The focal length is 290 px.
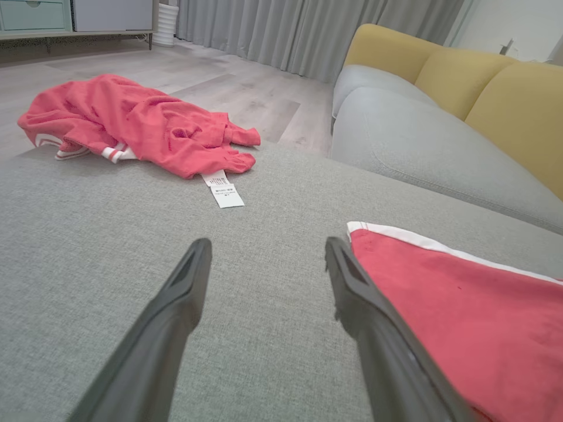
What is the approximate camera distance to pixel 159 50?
2.70 metres

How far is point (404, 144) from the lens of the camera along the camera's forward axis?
0.72m

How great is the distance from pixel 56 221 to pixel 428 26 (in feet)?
12.97

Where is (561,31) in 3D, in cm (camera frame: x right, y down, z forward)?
(144.9, -93.0, 148.4)

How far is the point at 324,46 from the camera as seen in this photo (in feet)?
11.10

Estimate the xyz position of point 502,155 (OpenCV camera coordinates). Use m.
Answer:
(0.710, -0.180, 0.942)

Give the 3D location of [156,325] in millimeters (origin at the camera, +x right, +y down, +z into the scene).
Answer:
(-30, 28, 66)

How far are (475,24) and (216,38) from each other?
271.2 centimetres

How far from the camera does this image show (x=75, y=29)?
1759mm

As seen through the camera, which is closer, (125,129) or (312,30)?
(125,129)

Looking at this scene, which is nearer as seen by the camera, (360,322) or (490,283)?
(360,322)

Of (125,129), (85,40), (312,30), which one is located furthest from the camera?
(312,30)

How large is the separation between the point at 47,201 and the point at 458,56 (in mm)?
2352

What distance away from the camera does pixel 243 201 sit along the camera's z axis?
0.940 feet

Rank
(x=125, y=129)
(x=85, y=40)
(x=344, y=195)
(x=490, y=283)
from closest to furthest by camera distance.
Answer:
(x=490, y=283)
(x=125, y=129)
(x=344, y=195)
(x=85, y=40)

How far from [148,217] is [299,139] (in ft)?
4.90

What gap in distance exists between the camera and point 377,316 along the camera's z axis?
0.239 feet

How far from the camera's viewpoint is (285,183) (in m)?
0.34

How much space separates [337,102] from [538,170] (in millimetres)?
1156

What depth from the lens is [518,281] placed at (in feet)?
0.81

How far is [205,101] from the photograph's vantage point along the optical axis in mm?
1767

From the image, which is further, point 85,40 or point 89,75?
point 85,40

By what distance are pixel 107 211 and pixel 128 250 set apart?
0.05 m
